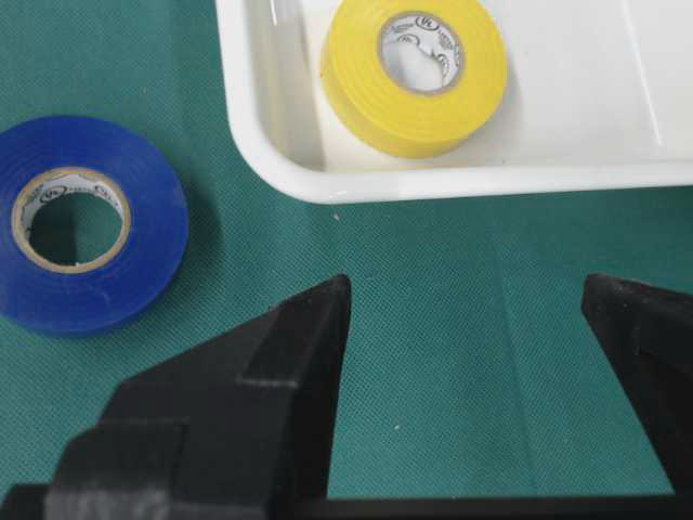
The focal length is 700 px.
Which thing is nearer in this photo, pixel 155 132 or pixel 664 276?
pixel 155 132

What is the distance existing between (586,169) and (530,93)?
0.220 feet

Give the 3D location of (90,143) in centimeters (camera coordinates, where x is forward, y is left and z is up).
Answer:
(24.1, 8.6, 4.4)

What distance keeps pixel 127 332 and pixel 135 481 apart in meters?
0.182

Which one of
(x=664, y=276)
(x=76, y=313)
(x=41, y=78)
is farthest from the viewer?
(x=664, y=276)

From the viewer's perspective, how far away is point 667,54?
32.4 cm

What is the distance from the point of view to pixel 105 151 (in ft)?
0.794

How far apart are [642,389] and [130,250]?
164 mm

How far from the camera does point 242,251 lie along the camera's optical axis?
264 mm

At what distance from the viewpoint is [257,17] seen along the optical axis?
0.863ft

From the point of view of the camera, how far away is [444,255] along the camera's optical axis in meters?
0.285

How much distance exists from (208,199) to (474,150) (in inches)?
4.48

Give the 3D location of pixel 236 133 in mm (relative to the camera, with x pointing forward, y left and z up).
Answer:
(231, 35, 45)

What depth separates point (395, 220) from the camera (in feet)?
0.929

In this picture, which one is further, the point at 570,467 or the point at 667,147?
the point at 667,147

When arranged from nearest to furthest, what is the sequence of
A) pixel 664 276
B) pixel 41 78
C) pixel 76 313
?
pixel 76 313 < pixel 41 78 < pixel 664 276

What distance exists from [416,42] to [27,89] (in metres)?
0.156

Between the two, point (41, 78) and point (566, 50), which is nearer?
point (41, 78)

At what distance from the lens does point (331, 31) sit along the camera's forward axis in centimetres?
27.4

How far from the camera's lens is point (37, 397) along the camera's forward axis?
234 millimetres

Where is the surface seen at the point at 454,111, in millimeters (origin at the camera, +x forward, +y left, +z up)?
(278, -44, 63)

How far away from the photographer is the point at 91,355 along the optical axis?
242 millimetres

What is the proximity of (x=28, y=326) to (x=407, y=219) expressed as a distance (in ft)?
0.477
